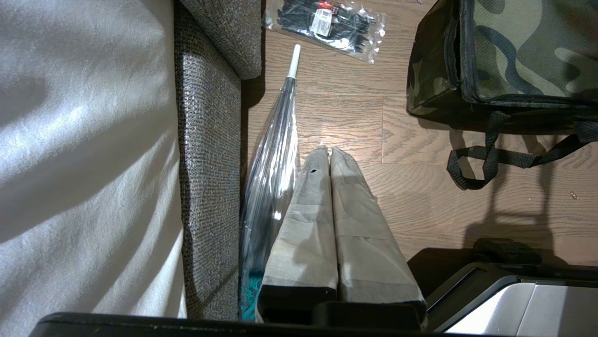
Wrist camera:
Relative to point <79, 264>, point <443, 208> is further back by 44.3 cm.
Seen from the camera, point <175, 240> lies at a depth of 26.1 cm.
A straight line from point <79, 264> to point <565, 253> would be 77.3 cm long.
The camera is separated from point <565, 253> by 58.5 cm.
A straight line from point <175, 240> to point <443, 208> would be 51.2 cm long.
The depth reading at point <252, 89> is 61.1 cm.
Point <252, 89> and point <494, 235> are 55.7 cm apart.
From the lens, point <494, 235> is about 58.9 cm away.
